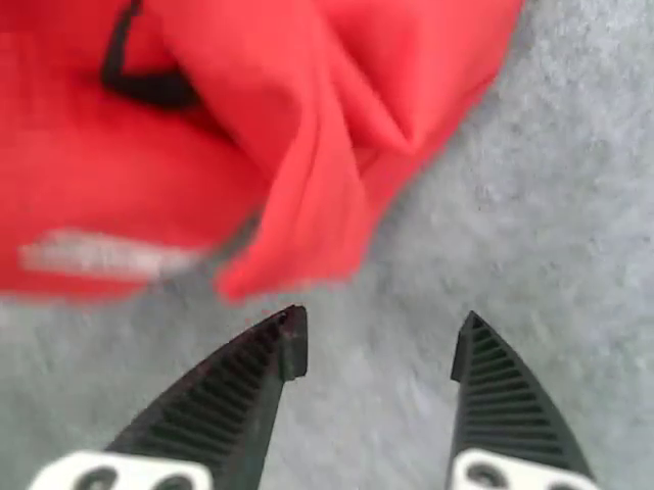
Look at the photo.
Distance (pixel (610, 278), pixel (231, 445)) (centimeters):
20
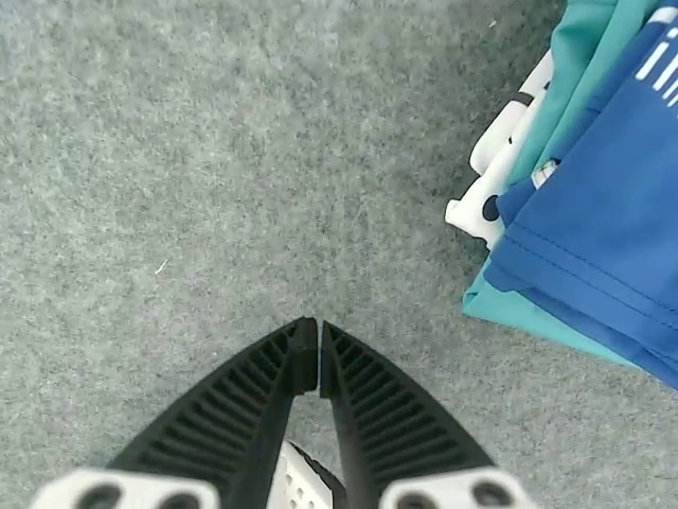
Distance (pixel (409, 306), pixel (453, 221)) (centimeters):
6
